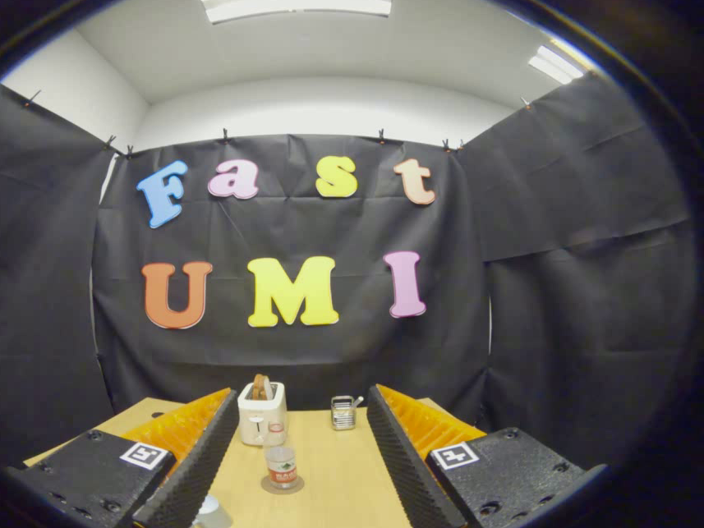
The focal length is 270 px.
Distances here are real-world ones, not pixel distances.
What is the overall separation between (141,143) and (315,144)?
112.4 cm

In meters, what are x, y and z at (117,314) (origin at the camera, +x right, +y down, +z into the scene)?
(-1.004, 0.230, 0.817)

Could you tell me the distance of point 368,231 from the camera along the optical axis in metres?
1.135

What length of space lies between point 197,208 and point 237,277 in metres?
0.426

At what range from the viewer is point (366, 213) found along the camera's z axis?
115.9cm

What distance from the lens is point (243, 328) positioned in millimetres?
932

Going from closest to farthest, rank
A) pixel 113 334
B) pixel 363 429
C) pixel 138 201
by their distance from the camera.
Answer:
pixel 363 429 → pixel 113 334 → pixel 138 201

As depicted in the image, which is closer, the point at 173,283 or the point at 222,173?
the point at 173,283

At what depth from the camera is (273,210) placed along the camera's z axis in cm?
108.6

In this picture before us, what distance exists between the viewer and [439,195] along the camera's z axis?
124.2 centimetres

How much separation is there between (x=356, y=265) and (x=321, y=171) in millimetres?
536

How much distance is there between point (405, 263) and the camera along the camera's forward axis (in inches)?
43.75

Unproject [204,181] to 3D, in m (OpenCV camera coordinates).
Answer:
(-0.662, -0.466, 1.071)

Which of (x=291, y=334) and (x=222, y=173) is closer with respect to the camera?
(x=291, y=334)

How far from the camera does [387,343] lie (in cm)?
101.8

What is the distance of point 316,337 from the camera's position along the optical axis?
971 mm

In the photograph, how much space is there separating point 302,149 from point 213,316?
0.968 m

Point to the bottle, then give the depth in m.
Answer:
[281, 466], 0.350 m
